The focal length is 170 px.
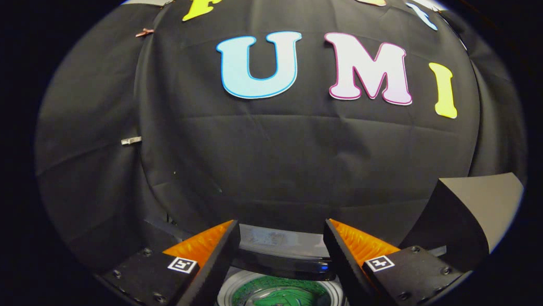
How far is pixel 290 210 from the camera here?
68.4cm

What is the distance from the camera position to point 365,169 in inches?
22.94

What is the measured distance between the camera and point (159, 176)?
0.766 m

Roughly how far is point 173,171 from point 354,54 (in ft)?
3.249

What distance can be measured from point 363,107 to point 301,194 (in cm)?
45.0

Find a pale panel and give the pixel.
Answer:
(492, 207)

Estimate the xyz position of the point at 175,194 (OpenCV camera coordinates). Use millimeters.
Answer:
(-526, 252, 801)

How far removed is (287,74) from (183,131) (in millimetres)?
508

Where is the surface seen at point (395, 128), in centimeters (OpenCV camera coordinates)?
(47.1, -11.3, 51.9)

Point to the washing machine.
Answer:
(279, 296)

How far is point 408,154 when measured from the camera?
0.529 metres

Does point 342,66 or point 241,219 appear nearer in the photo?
point 342,66

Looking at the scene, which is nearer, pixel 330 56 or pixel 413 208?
pixel 330 56

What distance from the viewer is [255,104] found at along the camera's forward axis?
59.9cm

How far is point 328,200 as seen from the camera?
0.641 meters

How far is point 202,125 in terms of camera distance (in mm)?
654

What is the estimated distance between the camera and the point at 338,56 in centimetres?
48.9

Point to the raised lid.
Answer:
(284, 265)

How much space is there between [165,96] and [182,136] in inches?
9.77
